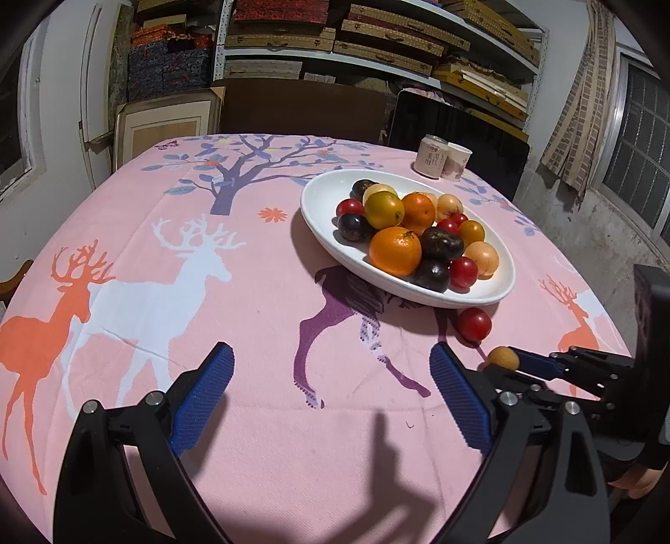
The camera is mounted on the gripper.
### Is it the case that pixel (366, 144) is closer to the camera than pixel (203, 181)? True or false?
False.

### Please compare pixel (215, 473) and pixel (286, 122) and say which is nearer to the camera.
Pixel (215, 473) is nearer.

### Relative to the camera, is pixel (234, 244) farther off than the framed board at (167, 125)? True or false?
False.

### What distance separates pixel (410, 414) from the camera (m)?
About 0.145 m.

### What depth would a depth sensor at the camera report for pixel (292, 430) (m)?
Roughly 0.127 m from the viewpoint.

